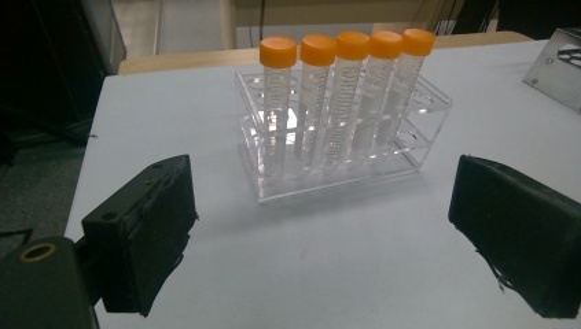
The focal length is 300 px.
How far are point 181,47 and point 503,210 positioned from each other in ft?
7.564

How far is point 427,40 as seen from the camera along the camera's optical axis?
0.187 m

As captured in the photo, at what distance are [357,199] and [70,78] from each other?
1.328 meters

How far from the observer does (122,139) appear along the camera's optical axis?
0.926 feet

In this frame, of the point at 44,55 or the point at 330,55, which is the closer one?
the point at 330,55

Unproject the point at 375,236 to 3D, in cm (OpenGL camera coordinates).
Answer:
(6.3, -5.3, -22.0)

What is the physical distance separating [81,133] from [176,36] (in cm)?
127.8

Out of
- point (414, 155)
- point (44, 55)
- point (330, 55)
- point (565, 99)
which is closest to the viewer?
point (330, 55)

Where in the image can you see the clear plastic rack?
[344, 147]

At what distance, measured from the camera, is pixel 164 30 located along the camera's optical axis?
227.1 cm

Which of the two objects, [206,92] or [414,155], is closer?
[414,155]

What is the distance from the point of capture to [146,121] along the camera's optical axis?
0.305 metres

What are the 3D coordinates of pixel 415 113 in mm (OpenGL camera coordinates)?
(94, 39, -222)

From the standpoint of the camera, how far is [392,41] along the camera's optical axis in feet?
0.590

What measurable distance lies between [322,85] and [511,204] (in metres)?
0.130

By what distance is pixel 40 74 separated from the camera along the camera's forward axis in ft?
3.485

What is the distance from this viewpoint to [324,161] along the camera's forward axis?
23.5 centimetres

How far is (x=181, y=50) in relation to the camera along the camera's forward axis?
2.045 metres
